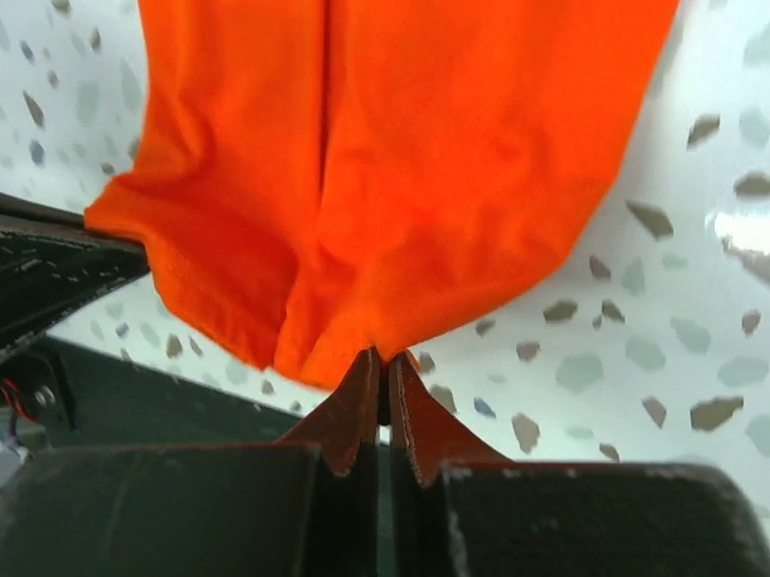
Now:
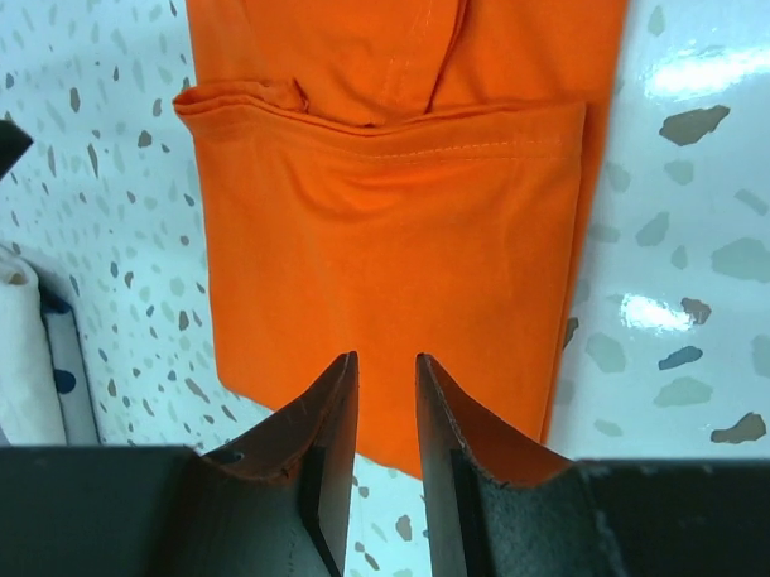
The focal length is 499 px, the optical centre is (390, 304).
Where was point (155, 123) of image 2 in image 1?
out of view
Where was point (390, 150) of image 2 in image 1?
out of view
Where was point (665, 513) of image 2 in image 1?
on the gripper
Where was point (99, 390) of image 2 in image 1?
out of view
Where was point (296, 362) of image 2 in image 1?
out of view
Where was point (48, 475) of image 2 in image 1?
on the gripper
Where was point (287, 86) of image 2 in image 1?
out of view
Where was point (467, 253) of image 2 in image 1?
out of view
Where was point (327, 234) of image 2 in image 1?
out of view
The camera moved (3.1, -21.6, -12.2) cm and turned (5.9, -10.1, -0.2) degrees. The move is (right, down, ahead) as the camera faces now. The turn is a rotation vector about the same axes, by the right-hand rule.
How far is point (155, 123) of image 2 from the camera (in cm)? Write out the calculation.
Match in image 1: out of view, so can't triangulate
Depth: about 32.7 cm
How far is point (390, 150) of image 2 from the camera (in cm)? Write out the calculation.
Match in image 1: out of view, so can't triangulate
Depth: about 20.9 cm
